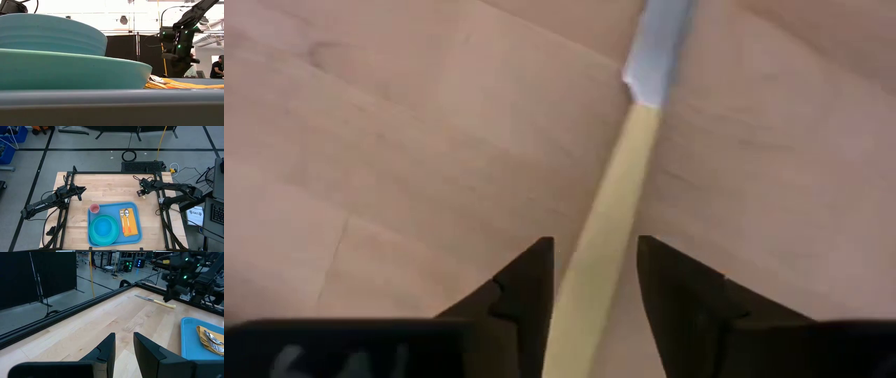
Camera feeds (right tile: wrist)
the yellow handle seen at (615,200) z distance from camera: 0.13 meters
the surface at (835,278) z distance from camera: 0.13 meters
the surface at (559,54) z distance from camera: 0.13 meters
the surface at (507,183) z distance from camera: 0.13 meters
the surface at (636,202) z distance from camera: 0.13 meters
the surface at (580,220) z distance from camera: 0.13 meters
